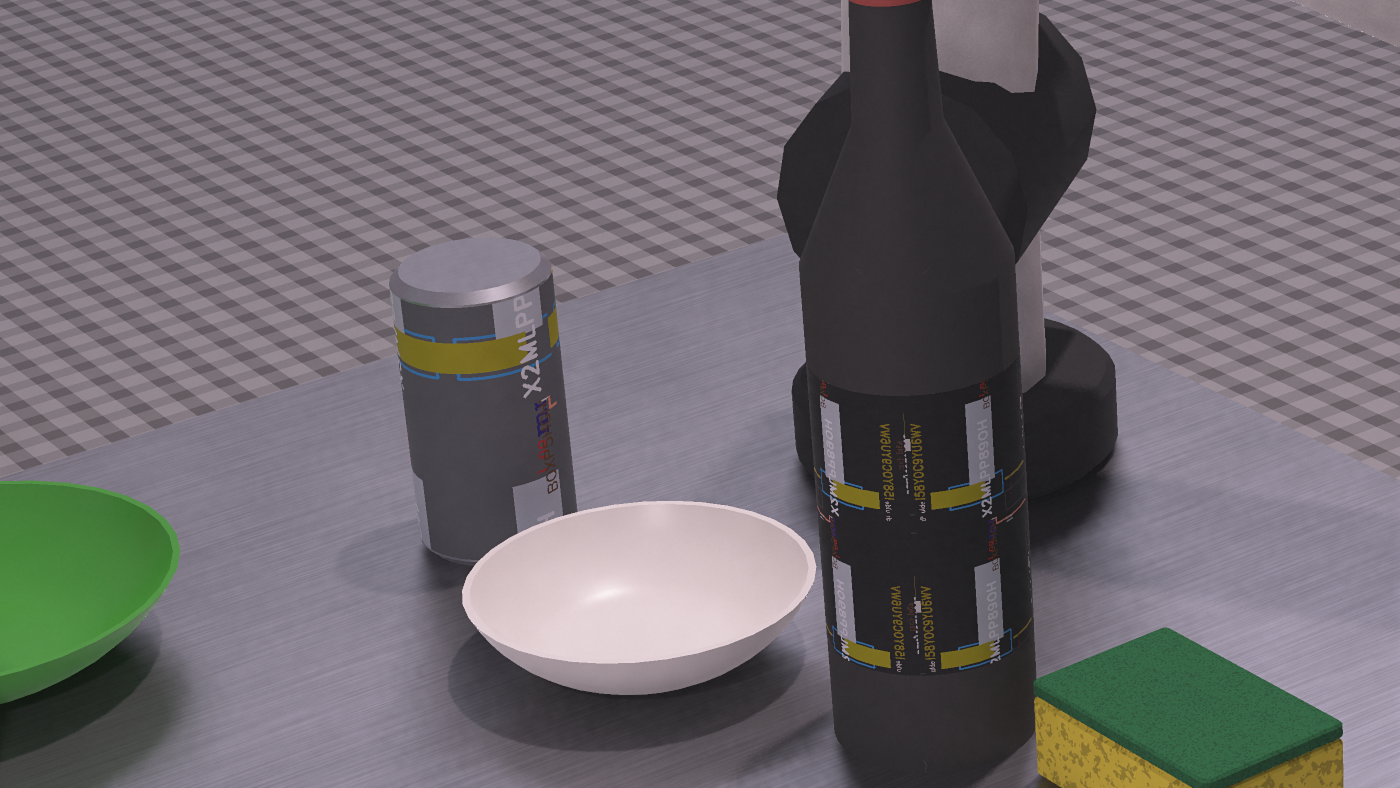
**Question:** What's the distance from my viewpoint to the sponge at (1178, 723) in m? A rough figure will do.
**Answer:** 1.3 metres

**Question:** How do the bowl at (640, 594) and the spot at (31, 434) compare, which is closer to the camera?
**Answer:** the bowl at (640, 594)

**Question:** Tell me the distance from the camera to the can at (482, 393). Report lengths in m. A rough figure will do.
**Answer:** 1.5 metres

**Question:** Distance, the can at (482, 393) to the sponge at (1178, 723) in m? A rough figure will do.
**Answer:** 0.3 metres

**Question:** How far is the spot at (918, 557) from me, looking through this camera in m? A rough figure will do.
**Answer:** 1.4 metres

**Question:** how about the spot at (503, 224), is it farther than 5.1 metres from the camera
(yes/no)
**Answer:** no

